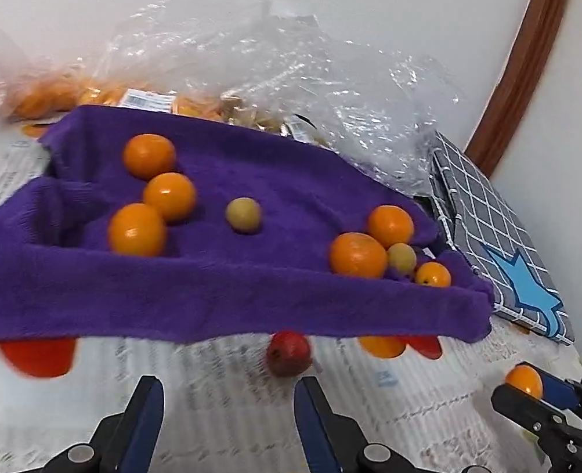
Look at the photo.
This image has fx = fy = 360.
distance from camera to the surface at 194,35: 38 cm
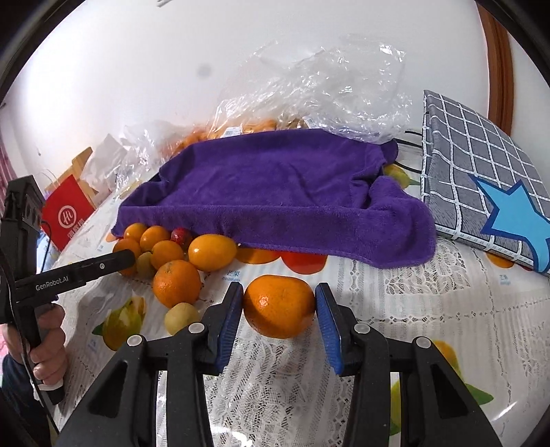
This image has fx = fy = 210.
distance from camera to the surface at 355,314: 13 cm
